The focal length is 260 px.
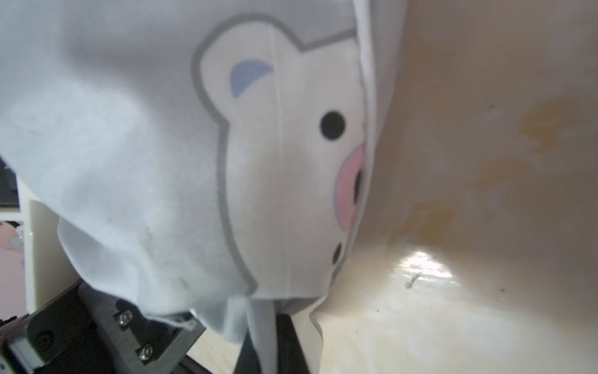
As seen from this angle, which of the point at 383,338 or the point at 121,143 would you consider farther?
the point at 383,338

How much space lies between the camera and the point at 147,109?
0.168 feet

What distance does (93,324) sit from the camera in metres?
0.12

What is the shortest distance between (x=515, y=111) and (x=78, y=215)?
0.13 metres

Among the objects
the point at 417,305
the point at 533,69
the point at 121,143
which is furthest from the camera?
the point at 417,305

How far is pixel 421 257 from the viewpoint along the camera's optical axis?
12.2 cm

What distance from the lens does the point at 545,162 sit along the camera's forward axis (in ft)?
0.31

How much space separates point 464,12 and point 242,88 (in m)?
0.09

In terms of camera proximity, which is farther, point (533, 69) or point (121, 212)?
point (533, 69)

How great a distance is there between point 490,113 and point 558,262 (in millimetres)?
52

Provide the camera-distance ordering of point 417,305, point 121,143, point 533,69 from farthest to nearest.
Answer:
point 417,305, point 533,69, point 121,143

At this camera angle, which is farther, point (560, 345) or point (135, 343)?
point (135, 343)

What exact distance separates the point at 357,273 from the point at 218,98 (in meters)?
0.12

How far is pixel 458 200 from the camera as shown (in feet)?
0.36

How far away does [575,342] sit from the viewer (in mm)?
98

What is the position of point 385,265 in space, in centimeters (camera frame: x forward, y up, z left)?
(13.2, -3.6, -4.1)

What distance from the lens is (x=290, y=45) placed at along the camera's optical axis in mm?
60

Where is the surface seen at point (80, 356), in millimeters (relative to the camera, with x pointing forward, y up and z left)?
(118, -77, 107)

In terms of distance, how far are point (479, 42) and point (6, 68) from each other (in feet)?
0.45

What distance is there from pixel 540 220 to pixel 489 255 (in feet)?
0.06

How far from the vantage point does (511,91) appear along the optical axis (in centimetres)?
9.5

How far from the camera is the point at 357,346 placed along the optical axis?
150mm

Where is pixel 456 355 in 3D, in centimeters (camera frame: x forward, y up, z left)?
(12.1, -6.8, -6.7)
